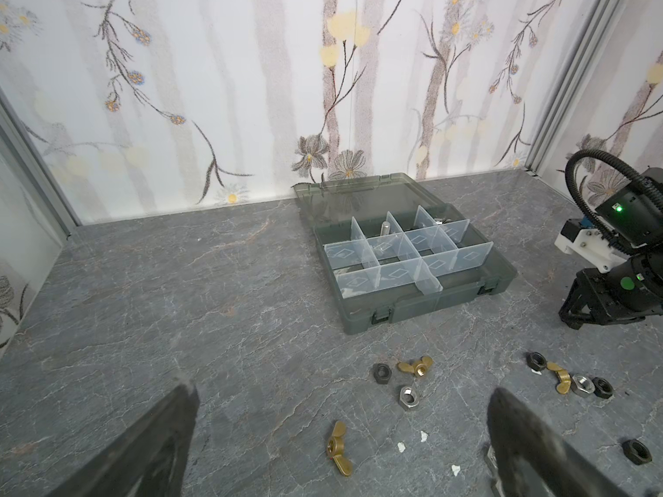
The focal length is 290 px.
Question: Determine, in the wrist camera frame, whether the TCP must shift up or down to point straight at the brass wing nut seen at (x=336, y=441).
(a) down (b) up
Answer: a

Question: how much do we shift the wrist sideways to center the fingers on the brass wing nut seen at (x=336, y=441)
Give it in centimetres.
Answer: 0.4 centimetres to the left

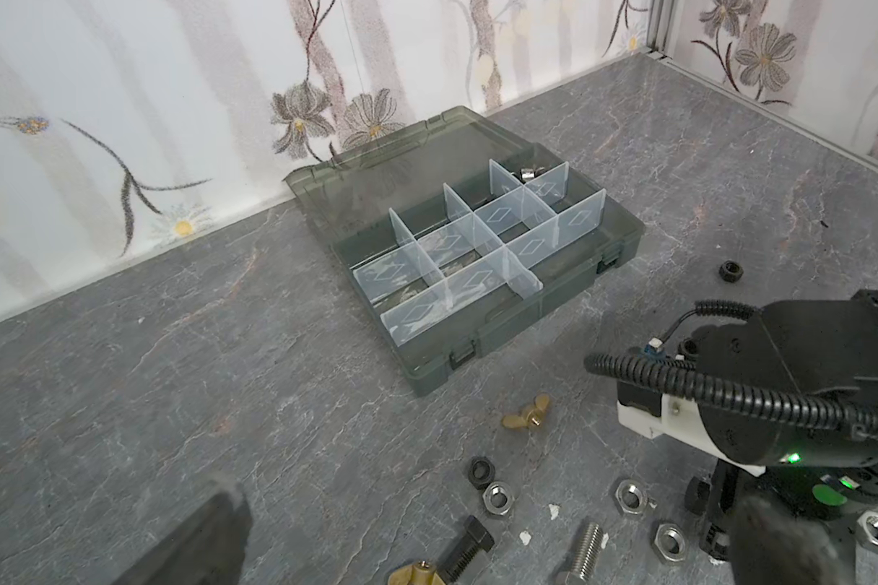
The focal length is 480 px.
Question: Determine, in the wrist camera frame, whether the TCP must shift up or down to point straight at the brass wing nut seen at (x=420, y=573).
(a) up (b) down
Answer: b

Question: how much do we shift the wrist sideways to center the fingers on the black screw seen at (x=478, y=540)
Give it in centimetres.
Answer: 0.4 centimetres to the left

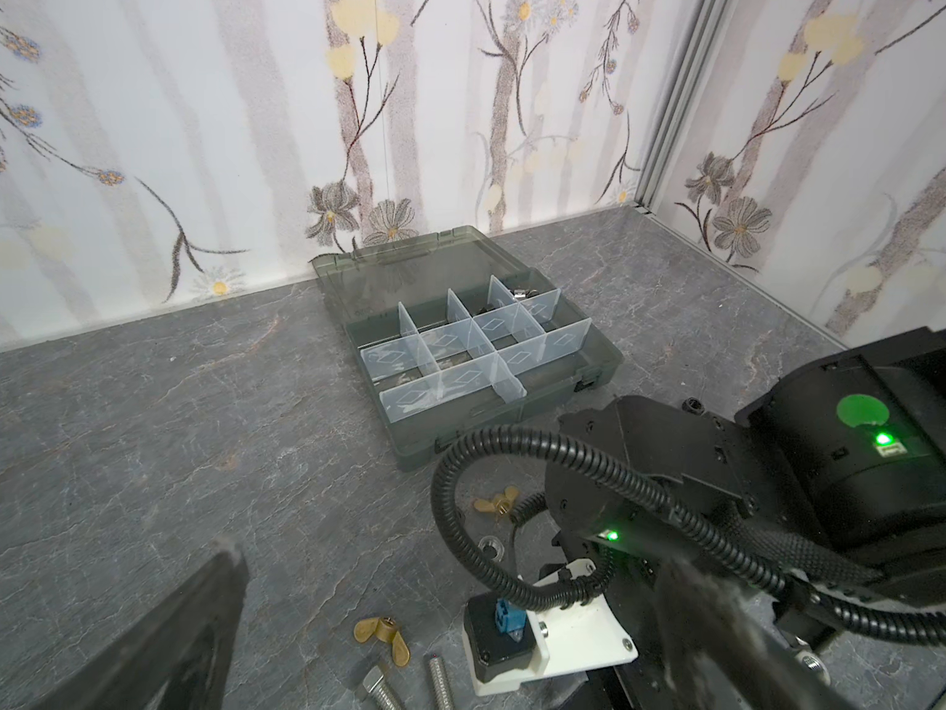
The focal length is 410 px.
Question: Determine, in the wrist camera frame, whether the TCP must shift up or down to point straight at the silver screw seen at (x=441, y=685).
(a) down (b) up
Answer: a

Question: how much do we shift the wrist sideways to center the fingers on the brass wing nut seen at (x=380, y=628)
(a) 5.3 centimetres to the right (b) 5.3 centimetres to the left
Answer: b

